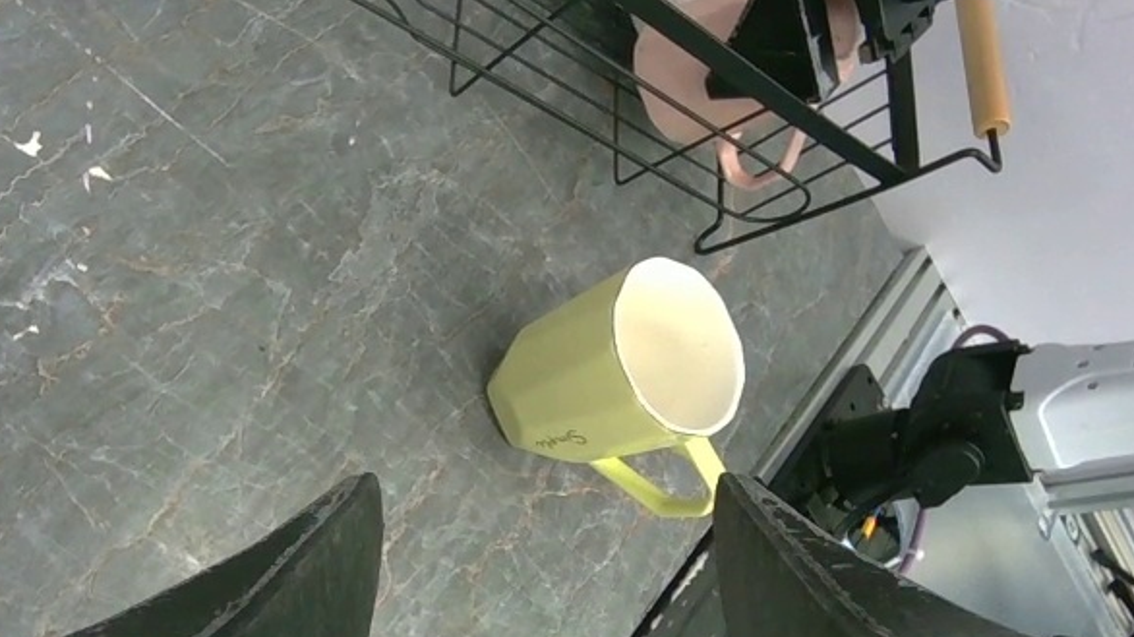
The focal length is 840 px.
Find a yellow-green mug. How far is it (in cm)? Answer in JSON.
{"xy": [616, 384], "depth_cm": 35.0}
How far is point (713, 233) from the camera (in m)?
0.60
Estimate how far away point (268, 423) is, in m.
0.36
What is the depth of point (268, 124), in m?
0.40
